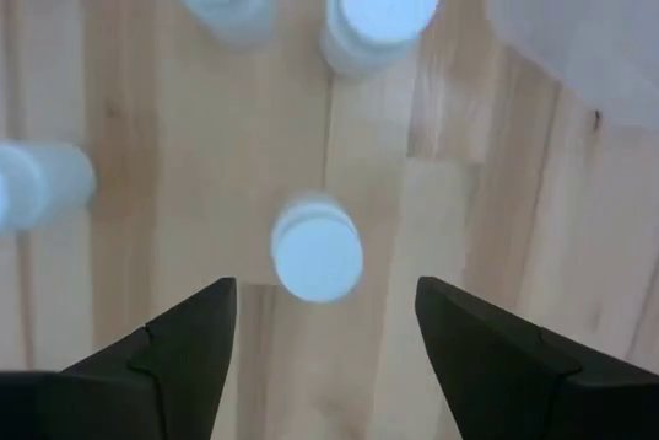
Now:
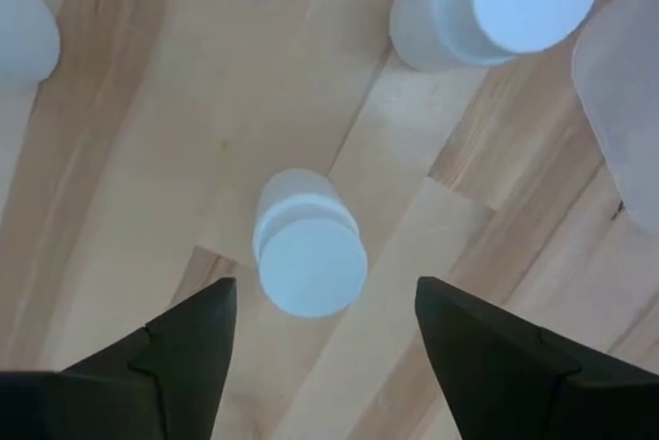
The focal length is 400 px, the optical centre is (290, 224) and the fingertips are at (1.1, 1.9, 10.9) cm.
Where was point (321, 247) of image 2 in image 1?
[318, 240]
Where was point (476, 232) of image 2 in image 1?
[472, 190]
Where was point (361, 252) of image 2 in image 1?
[353, 237]
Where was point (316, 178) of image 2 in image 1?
[313, 193]
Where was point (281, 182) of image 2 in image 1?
[285, 205]
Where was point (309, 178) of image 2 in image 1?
[307, 195]
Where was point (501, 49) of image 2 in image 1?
[384, 44]
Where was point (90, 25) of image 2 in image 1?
[109, 143]
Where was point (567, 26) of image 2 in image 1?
[428, 6]
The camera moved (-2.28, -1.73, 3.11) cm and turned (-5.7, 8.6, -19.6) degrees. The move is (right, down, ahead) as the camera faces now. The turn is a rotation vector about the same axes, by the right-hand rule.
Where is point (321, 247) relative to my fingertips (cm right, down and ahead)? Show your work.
Match in image 1: (318, 240)
Lens distortion: small
Without the rotation = (318, 240) rotated by (5.7, -8.6, 19.6) degrees = (259, 199)
Shift in x = 259 − 321 = -62 px
Pixels from centre = 259 − 290 = -31 px
Depth = (focal length × move right − pixels from centre × move ahead) ÷ shift = (400 × (-2.28) − (-31) × 3.11) ÷ (-62) = (-912 − (-96.41)) ÷ (-62) = -815.59 ÷ (-62) = 13.2 cm
Right of the camera = (x − centre x) × depth ÷ focal length = (321 − 290) × 13.2 ÷ 400 = 1.0 cm
Down from the camera = (y − centre y) × depth ÷ focal length = (247 − 224) × 13.2 ÷ 400 = 0.8 cm
From the fingertips = (right, down, depth) − fingertips = (1.0, 0.8, 13.2) − (1.1, 1.9, 10.9) = (-0.1, -1.1, 2.3) cm
Between the fingers? no
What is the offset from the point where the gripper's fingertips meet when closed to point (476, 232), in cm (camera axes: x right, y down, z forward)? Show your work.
Match in image 1: (472, 190)
Lens distortion: small
Without the rotation = (472, 190) rotated by (5.7, -8.6, 19.6) degrees = (413, 204)
Shift in x = 413 − 476 = -63 px
Pixels from centre = 413 − 290 = 123 px
Depth = (focal length × move right − pixels from centre × move ahead) ÷ shift = (400 × (-2.28) − 123 × 3.11) ÷ (-63) = (-912 − 382.53) ÷ (-63) = -1294.53 ÷ (-63) = 20.5 cm
Right of the camera = (x − centre x) × depth ÷ focal length = (476 − 290) × 20.5 ÷ 400 = 9.5 cm
Down from the camera = (y − centre y) × depth ÷ focal length = (232 − 224) × 20.5 ÷ 400 = 0.4 cm
From the fingertips = (right, down, depth) − fingertips = (9.5, 0.4, 20.5) − (1.1, 1.9, 10.9) = (8.4, -1.5, 9.6) cm
Between the fingers? no
